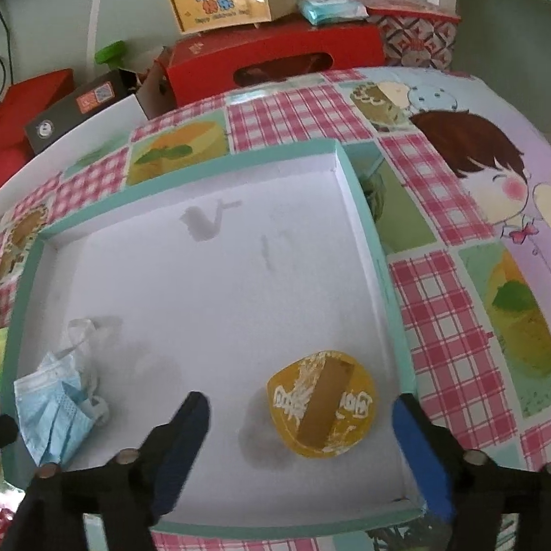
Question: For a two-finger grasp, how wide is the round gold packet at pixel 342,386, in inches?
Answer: 2.0 inches

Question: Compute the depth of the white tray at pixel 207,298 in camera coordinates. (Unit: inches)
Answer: 7.2 inches

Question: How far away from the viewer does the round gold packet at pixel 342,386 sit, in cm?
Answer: 13.7 centimeters

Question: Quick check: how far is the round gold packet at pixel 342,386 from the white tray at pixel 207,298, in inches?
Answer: 4.0 inches

